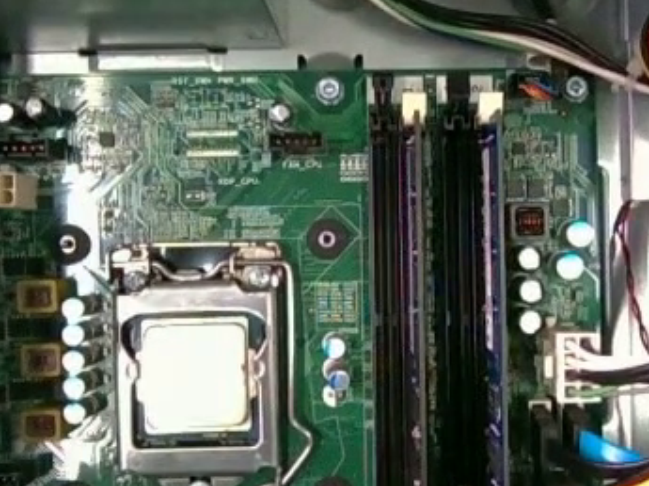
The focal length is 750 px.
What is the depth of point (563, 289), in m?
0.218
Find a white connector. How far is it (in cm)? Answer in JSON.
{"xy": [4, 189], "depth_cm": 20.6}
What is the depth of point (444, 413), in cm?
21.4
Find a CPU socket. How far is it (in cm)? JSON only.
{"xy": [200, 309], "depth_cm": 21.3}
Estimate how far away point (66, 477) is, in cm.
21.6
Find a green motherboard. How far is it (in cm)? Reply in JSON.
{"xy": [25, 245], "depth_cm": 21.6}
